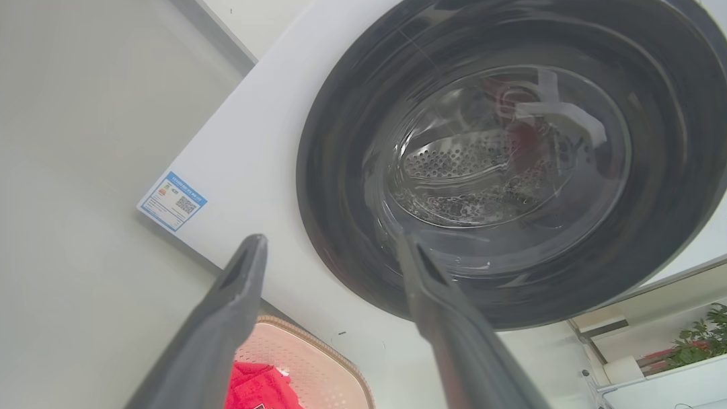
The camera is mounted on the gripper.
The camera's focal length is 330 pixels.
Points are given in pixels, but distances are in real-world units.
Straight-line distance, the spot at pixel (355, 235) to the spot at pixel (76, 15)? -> Approximately 798 mm.
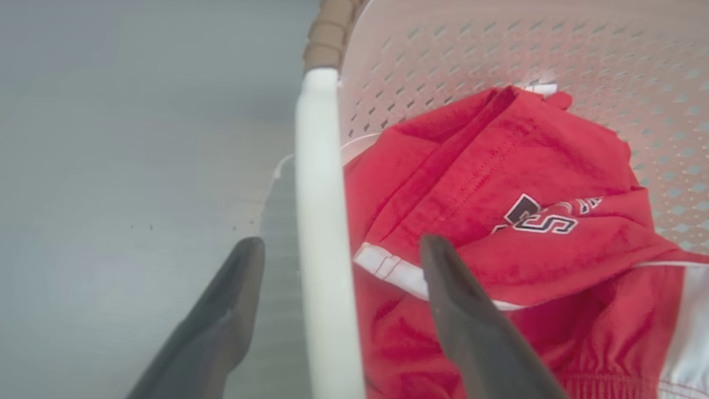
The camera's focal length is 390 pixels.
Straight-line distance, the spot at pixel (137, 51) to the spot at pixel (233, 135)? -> Approximately 81 mm.
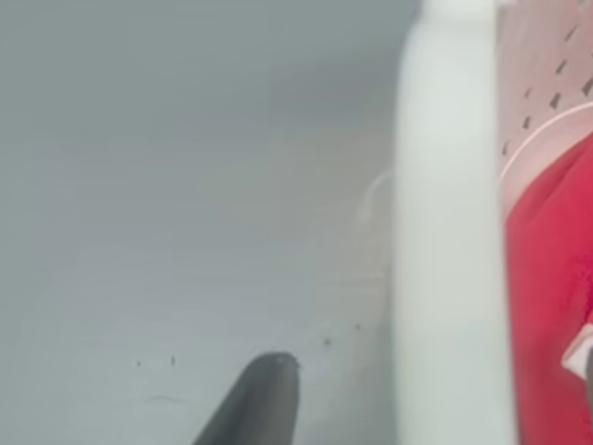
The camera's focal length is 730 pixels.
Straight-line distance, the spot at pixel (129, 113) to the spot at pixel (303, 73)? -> Approximately 56 mm.
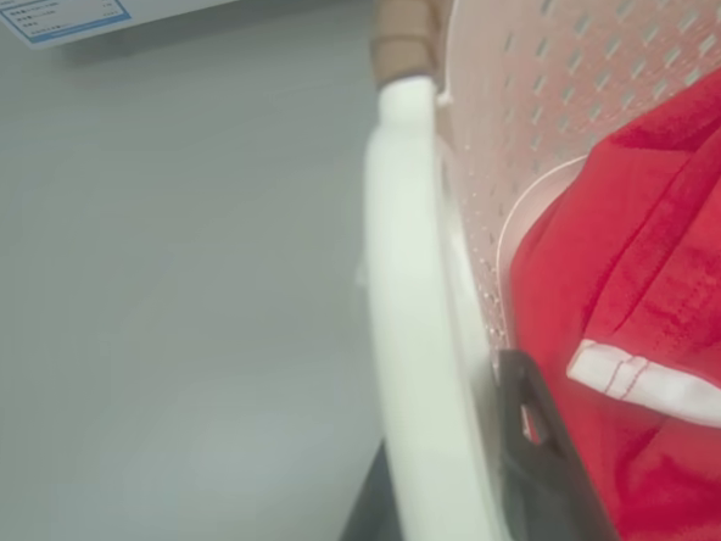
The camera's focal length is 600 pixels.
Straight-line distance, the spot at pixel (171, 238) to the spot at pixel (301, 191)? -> Approximately 92 mm.
